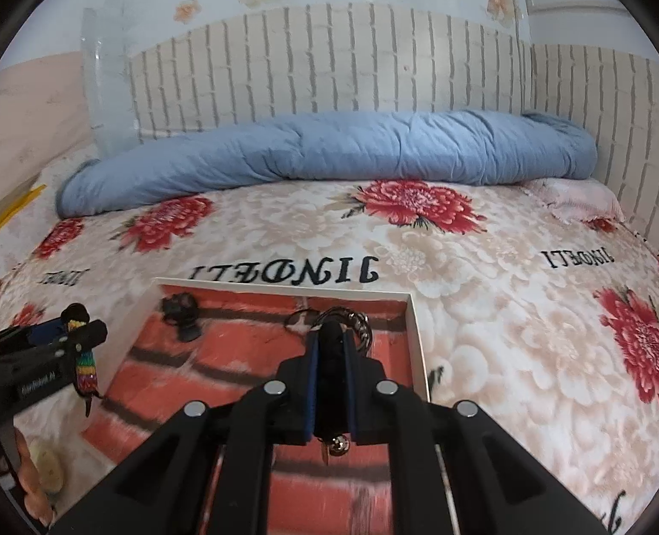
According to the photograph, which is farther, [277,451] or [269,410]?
[277,451]

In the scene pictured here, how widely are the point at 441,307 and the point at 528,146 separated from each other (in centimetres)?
61.8

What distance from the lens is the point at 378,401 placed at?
0.071 metres

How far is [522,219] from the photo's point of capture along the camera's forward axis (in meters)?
0.462

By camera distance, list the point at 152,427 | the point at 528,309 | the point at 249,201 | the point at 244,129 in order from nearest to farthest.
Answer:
the point at 152,427 < the point at 528,309 < the point at 249,201 < the point at 244,129

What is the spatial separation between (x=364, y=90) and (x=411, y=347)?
0.973 m

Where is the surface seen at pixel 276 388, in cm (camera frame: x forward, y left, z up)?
(7.3, 1.6, -3.7)

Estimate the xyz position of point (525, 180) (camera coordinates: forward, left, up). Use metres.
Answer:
(0.581, -0.574, 0.255)

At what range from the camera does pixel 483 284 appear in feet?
0.987

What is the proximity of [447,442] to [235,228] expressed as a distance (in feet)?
1.556

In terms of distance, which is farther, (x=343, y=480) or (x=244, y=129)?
(x=244, y=129)

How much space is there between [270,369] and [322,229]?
0.868 ft

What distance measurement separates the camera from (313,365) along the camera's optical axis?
3.50 inches

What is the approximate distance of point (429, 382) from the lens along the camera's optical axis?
221mm

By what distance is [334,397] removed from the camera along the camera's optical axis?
90 millimetres

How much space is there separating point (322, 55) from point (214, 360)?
1.034 metres

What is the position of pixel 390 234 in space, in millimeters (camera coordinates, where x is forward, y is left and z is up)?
(408, -96, 52)

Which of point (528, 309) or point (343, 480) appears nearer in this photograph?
point (343, 480)

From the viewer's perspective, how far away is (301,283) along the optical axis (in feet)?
1.105

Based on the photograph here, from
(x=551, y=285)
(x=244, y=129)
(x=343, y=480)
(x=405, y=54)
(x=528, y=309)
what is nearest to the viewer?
(x=343, y=480)

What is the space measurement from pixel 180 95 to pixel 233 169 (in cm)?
63.7

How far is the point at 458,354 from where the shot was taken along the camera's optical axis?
237 mm

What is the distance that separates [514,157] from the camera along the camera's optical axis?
53.7 centimetres
